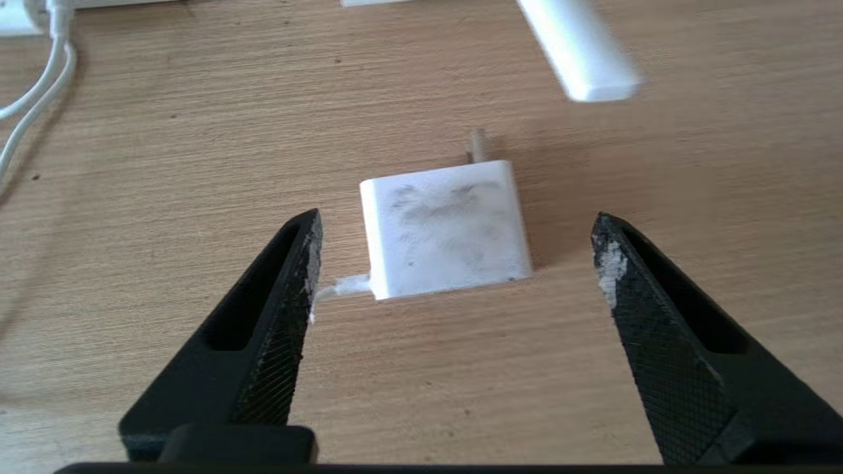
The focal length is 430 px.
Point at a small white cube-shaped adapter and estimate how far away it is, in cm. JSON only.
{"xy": [446, 239], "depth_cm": 16.0}
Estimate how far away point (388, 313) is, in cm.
19.4
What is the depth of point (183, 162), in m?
0.205
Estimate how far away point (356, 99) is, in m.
0.215
